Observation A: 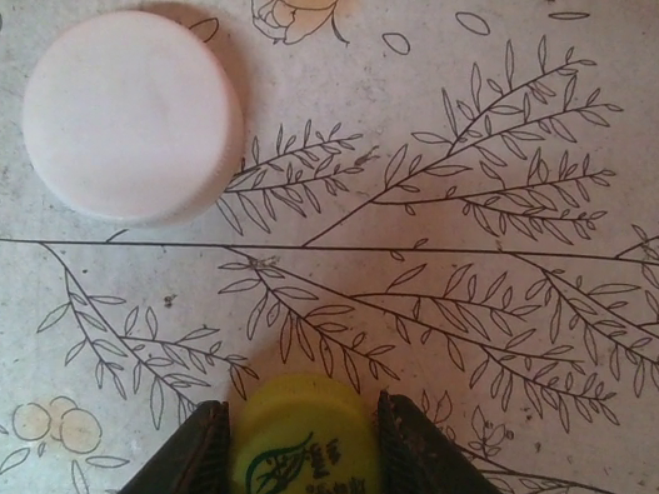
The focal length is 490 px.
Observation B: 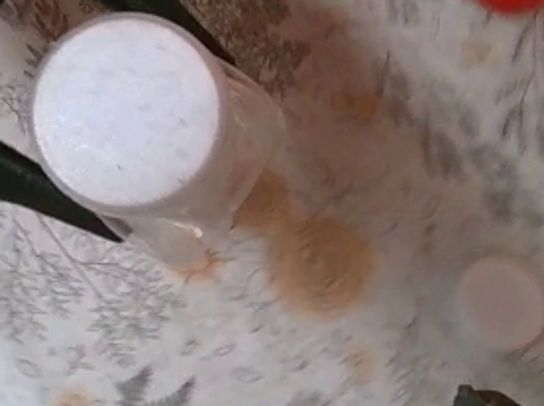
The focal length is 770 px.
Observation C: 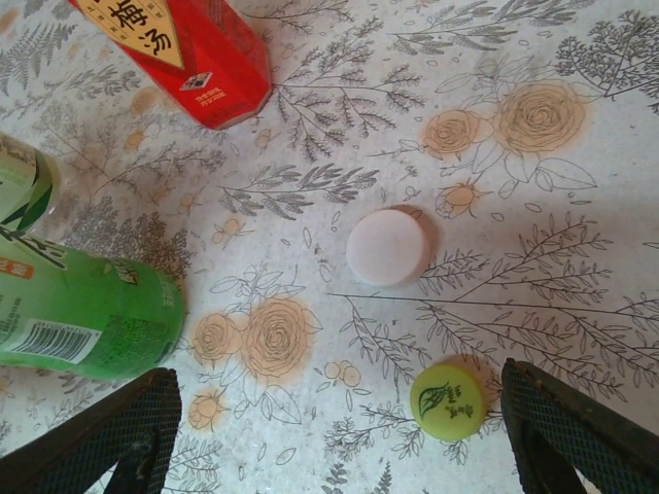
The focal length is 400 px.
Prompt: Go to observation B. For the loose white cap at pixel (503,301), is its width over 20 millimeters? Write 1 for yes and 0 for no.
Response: 1

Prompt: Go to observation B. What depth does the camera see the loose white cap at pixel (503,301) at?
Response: 319 millimeters.

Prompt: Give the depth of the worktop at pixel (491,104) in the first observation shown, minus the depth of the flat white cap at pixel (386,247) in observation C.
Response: -96 millimeters.

